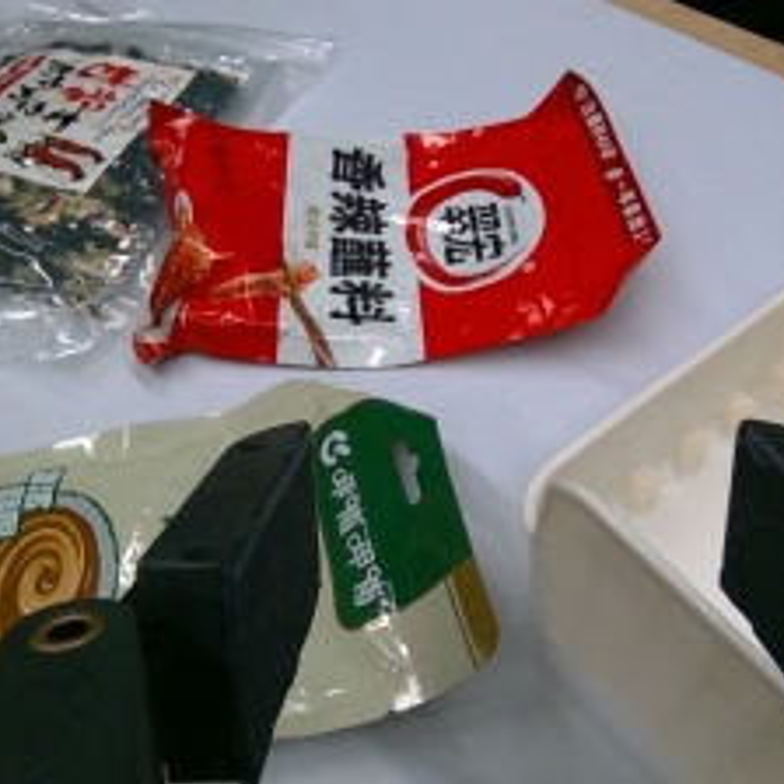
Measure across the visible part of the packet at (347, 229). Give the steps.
Actual span: about 19.2 cm
Edge pixels: (172, 243), (647, 207)
Span in pixels = sqrt((647 - 172)^2 + (243 - 207)^2) = 476 px
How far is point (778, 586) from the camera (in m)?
0.086
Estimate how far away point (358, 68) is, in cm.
44.5
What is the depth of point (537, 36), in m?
0.474
